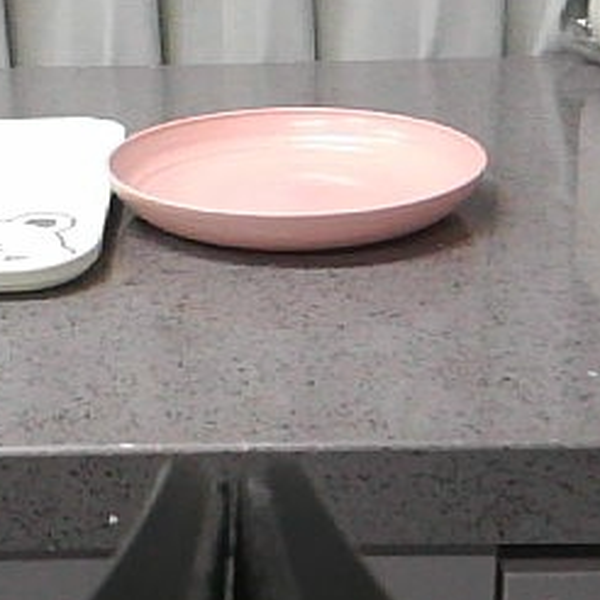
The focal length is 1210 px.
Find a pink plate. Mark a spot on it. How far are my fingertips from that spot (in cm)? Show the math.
Where the fingertips would meet: pixel (235, 548), depth ≈ 12.0 cm
Pink plate: pixel (262, 179), depth ≈ 67.0 cm
Forward = object depth - fingertip depth = 67.0 - 12.0 = 55.0 cm
Right of the fingertips ≈ 1.5 cm
Down from the fingertips ≈ -6.7 cm
Total distance = √(forward² + right² + down²) = √(55.0² + 1.5² + (-6.7)²) = 55.4 cm
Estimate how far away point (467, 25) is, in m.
1.007
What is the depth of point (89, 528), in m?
0.417
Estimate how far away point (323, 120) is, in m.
0.713
